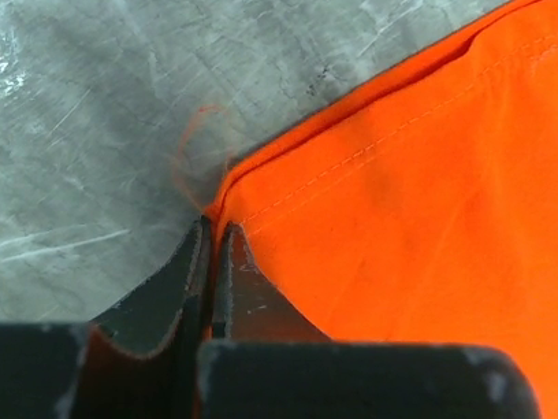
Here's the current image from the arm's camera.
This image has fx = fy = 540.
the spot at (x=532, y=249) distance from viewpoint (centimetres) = 20
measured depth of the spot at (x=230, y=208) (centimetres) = 16
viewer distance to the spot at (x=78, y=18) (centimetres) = 12
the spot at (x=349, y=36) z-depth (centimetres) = 15
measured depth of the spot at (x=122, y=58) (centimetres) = 13
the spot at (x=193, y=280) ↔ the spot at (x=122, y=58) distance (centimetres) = 6
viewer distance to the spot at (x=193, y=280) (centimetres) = 10
